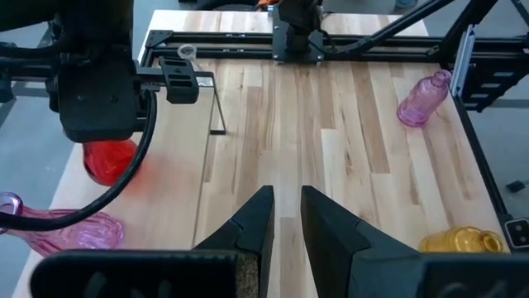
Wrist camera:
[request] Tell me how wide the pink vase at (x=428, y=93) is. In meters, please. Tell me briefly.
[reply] Best guess: 0.062 m.
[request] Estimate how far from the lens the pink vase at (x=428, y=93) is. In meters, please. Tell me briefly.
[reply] Maybe 0.514 m.
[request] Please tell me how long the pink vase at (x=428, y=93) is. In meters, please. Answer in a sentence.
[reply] I'd guess 0.130 m.
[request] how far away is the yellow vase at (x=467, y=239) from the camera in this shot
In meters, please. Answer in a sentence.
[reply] It's 0.376 m away.
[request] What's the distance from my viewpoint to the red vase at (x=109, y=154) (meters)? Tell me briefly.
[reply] Close to 0.324 m.
